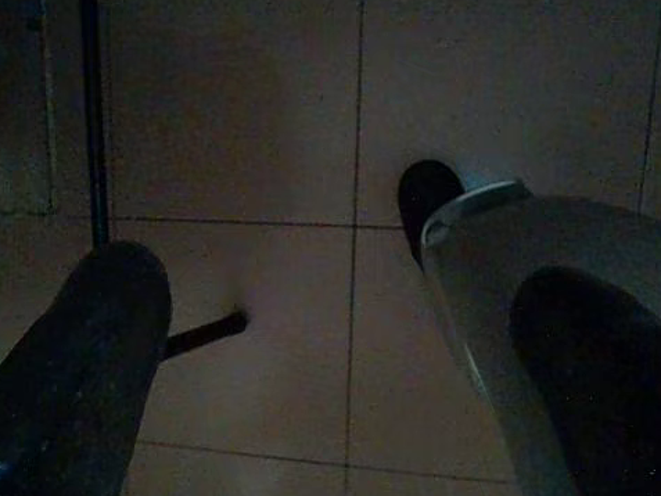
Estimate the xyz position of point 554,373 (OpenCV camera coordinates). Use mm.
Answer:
(36, 20, 90)

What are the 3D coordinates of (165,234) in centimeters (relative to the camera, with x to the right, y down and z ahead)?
(-19.7, -1.5, 66.4)

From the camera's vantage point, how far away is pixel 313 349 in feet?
2.187

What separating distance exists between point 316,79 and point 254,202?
0.498ft

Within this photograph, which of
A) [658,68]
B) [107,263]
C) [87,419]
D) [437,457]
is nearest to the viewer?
[87,419]

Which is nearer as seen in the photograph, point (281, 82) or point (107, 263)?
point (107, 263)

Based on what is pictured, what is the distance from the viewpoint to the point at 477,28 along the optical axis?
22.70 inches

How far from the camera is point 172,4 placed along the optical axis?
2.000ft

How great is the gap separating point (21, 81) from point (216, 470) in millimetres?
533

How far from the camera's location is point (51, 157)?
0.669 metres

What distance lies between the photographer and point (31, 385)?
61 mm

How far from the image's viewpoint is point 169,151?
2.113 ft

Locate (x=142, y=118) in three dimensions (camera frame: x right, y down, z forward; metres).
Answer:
(-0.217, -0.149, 0.640)

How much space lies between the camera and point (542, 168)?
1.928 ft

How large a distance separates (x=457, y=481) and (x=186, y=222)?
442 millimetres

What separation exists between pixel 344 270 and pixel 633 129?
12.93 inches

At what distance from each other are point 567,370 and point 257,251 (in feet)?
1.911

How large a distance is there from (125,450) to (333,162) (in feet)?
1.815

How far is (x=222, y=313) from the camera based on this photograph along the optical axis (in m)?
0.672

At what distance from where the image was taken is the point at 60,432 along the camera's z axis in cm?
6.0

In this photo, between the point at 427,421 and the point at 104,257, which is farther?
the point at 427,421

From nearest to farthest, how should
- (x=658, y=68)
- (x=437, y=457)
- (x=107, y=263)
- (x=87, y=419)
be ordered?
(x=87, y=419) < (x=107, y=263) < (x=658, y=68) < (x=437, y=457)

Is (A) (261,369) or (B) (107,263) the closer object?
(B) (107,263)
